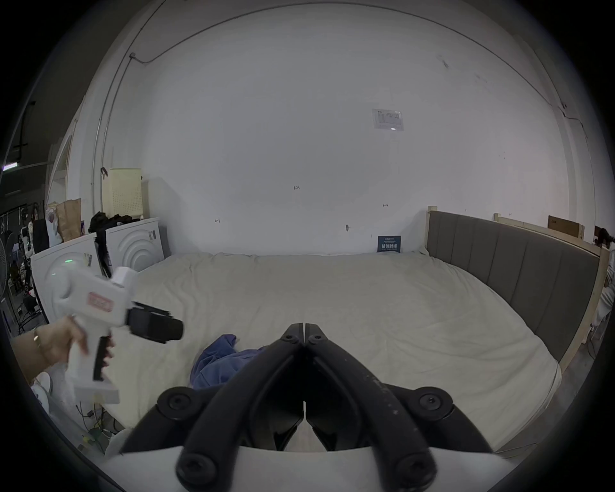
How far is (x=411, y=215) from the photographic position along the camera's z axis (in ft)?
3.798

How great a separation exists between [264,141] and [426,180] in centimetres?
120.0

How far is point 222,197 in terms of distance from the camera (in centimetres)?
126.0

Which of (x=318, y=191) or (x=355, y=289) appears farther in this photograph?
(x=318, y=191)

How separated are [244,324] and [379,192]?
1118 mm

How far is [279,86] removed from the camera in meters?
1.006

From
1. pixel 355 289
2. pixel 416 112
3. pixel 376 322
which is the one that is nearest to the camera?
pixel 376 322

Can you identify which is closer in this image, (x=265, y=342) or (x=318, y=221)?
(x=265, y=342)

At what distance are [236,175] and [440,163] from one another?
1.535 m

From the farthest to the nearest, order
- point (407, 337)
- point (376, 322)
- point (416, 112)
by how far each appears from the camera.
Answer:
point (416, 112), point (376, 322), point (407, 337)

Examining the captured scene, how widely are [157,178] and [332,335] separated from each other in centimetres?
192.6

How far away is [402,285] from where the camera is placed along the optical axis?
27.18 inches

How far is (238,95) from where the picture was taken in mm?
1039

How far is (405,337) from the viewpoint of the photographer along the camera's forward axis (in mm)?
412

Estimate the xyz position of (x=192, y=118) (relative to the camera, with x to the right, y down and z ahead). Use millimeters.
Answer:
(-1000, -1110, 1104)

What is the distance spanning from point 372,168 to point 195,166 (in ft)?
4.493

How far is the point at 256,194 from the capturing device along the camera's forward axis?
4.041 feet

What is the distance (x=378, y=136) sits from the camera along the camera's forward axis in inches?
41.39

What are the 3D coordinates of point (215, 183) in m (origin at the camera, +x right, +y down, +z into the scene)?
(-0.712, -0.488, 1.238)

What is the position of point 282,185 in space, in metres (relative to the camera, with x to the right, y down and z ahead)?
(-0.174, -0.422, 1.200)

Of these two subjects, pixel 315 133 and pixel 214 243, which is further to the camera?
pixel 214 243

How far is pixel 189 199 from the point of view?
1289 mm

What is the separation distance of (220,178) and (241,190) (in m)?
0.205
